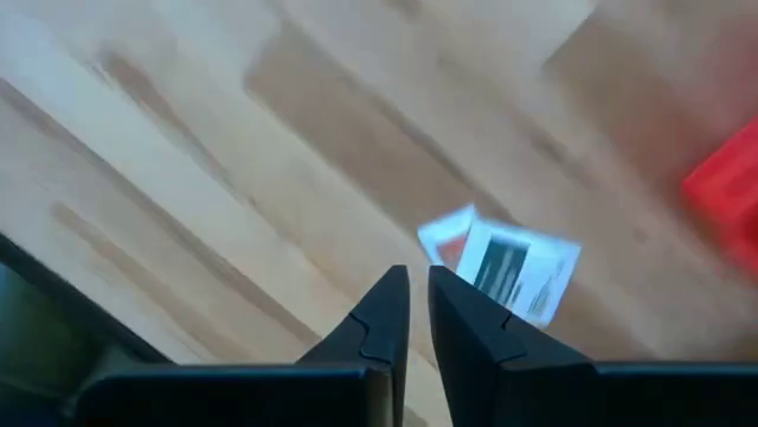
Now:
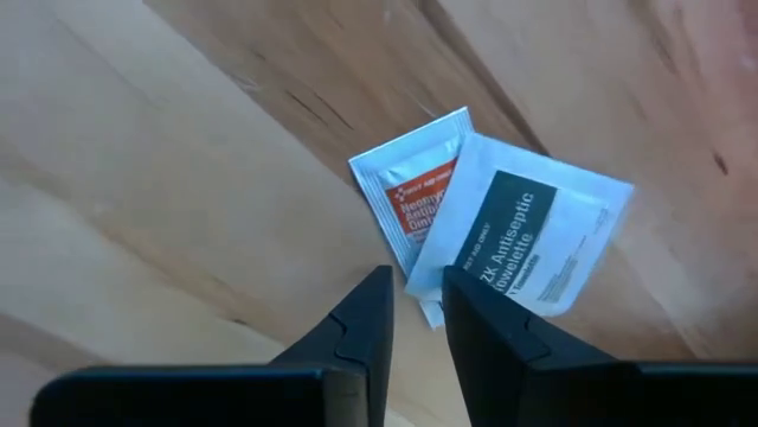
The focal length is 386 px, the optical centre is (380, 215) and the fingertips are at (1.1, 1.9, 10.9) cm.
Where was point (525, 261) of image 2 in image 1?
[513, 287]
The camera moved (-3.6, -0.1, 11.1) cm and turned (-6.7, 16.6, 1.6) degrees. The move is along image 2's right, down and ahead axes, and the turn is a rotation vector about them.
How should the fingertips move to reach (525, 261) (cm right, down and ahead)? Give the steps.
In image 1: (513, 287)
Lens distortion: small
Corrected for the turn = (513, 287) rotated by (6.7, -16.6, -1.6) degrees = (396, 236)
Disparity in x = 396 - 525 = -129 px
Pixels from centre = 396 - 380 = 16 px
Depth = (focal length * move right - pixels from centre * move ahead) / disparity = (386 * (-3.6) - 16 * 11.1) / (-129) = (-1389.6 - 177.6) / (-129) = -1567.2 / (-129) = 12.1 cm
Right of the camera = (x - centre x) * depth / focal length = (525 - 380) * 12.1 / 386 = 4.5 cm
Down from the camera = (y - centre y) * depth / focal length = (261 - 215) * 12.1 / 386 = 1.4 cm
From the fingertips = (right, down, depth) - fingertips = (4.5, 1.4, 12.1) - (1.1, 1.9, 10.9) = (3.4, -0.5, 1.2) cm
Between the fingers? maybe
